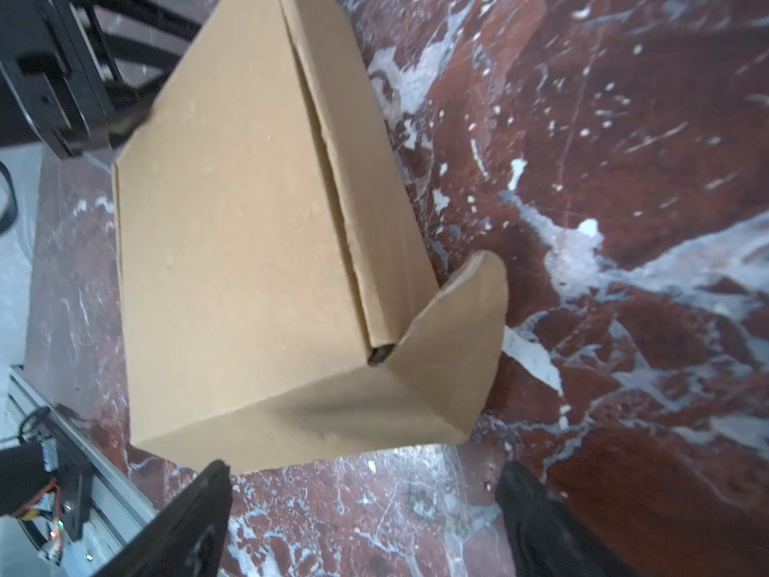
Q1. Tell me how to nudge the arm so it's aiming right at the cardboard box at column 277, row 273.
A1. Left: 2.8 centimetres; up: 4.5 centimetres

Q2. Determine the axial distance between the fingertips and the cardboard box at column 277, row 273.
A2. 3.6 centimetres

